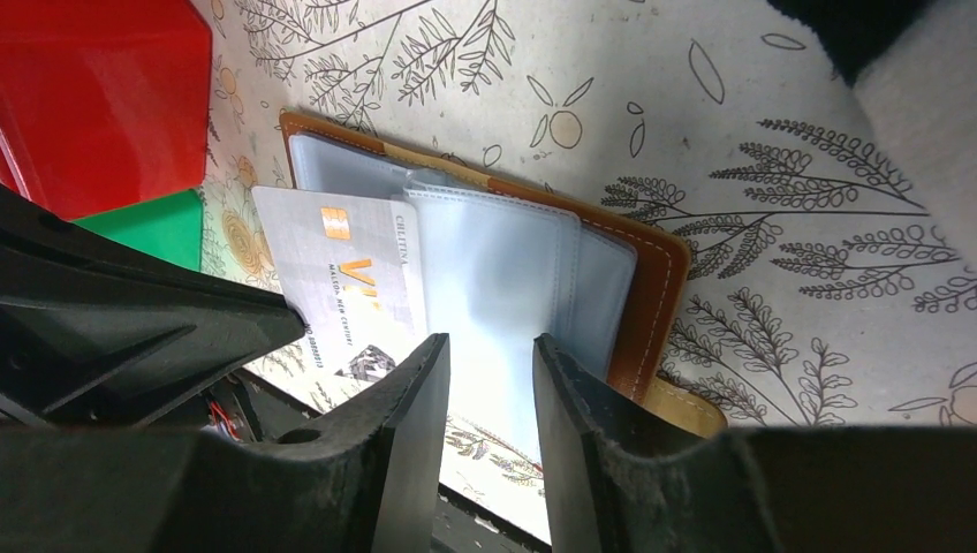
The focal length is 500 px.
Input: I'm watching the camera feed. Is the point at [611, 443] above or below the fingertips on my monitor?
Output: below
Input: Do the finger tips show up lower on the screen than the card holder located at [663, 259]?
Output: yes
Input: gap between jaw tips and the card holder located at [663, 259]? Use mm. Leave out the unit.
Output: 57
